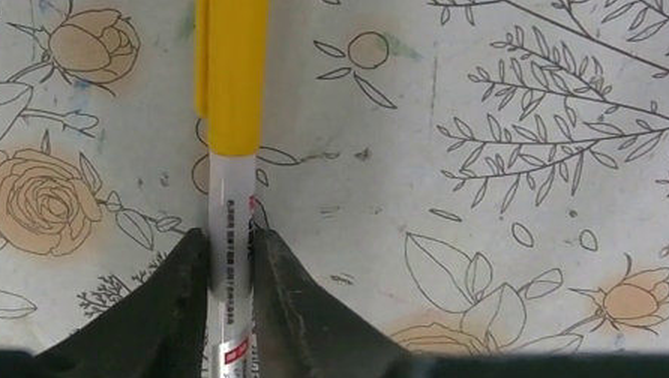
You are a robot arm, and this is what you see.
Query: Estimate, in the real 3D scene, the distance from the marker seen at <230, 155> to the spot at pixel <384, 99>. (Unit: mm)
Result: 35 mm.
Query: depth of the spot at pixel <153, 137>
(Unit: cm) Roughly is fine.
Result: 14 cm.
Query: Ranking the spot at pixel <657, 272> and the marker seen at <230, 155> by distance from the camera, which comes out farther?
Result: The spot at pixel <657, 272>.
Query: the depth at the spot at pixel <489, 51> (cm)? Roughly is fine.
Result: 14 cm.
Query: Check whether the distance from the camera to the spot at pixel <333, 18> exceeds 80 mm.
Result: Yes.
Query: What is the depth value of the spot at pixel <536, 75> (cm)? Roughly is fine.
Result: 14 cm.
